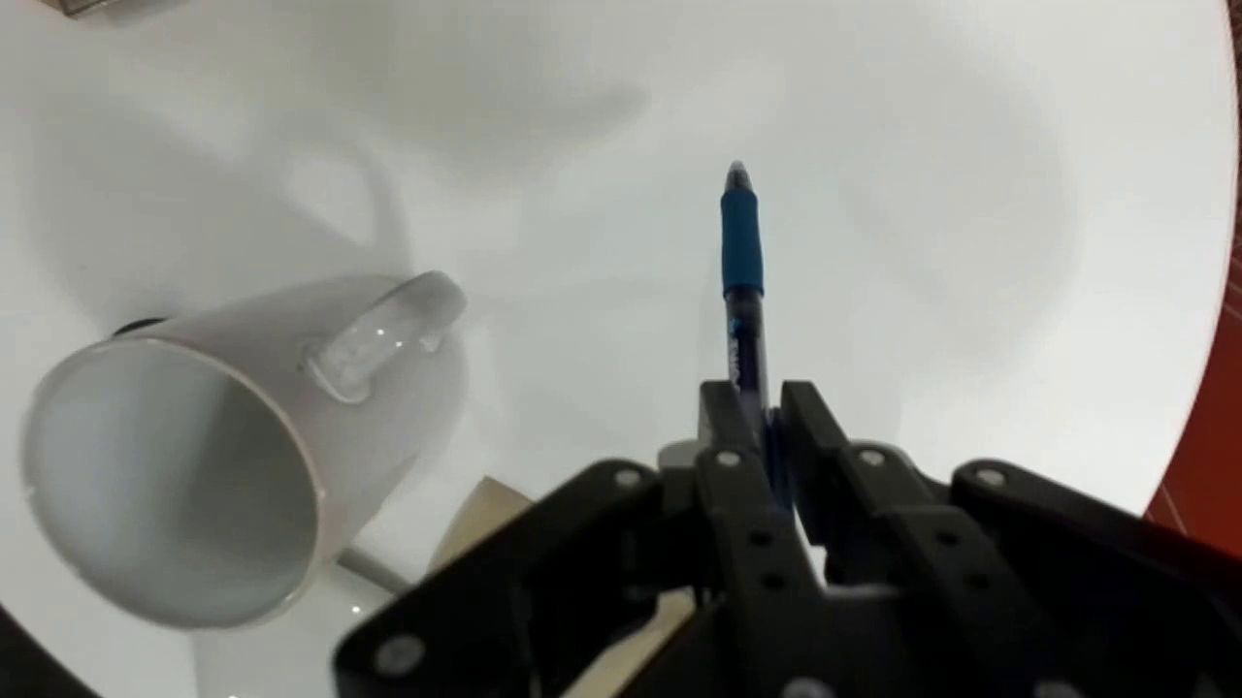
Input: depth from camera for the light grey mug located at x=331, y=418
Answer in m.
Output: 0.196 m.
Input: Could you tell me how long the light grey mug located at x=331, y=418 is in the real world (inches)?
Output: 5.8 in.
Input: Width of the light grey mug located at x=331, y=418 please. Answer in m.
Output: 0.087 m.
